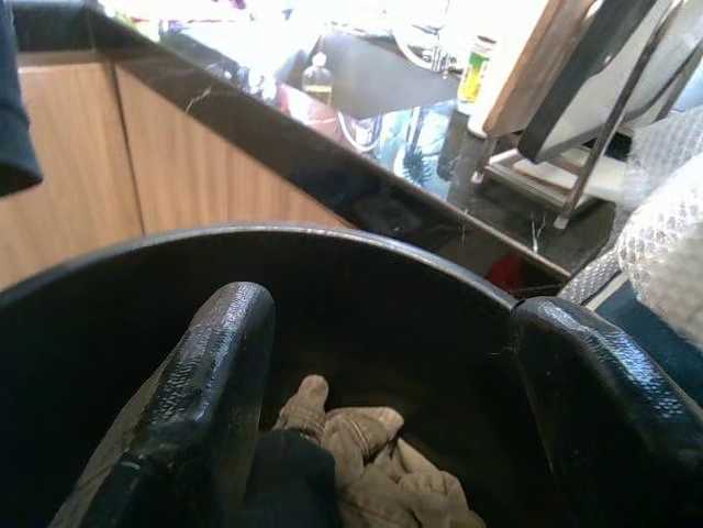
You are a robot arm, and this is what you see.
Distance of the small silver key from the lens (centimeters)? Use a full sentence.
I can't answer that: there isn't a small silver key in the photo.
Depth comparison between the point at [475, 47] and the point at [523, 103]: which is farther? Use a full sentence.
Between the point at [523, 103] and the point at [475, 47], the one that lies farther from the camera is the point at [475, 47].
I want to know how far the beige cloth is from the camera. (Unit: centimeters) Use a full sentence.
The distance between the camera and the beige cloth comes out to 32.2 centimetres.
